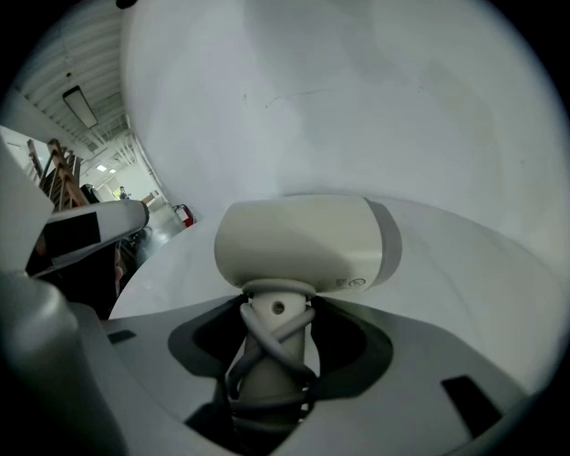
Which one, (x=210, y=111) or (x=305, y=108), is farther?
(x=210, y=111)

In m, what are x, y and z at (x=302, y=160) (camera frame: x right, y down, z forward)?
(0.036, -0.138, 0.265)

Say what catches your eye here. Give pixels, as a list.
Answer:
- barrel [304,242]

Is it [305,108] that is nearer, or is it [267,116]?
[305,108]

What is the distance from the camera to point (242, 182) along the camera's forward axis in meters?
0.449

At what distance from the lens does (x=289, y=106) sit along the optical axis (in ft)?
0.656

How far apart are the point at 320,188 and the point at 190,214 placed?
176.2 cm

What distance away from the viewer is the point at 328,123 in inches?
7.39

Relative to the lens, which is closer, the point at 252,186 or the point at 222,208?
the point at 252,186

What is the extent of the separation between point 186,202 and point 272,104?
62.70 inches

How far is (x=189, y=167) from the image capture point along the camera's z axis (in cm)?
67.1

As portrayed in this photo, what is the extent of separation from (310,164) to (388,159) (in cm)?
14.2

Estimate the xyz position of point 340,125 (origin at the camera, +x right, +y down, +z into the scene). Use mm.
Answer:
(88, -162, 180)

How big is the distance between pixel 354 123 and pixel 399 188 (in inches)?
4.95

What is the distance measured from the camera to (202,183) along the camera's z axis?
69.8cm

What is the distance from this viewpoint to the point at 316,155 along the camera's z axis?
23.9 centimetres

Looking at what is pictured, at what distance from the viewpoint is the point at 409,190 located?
173 millimetres

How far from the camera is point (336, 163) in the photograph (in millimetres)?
227
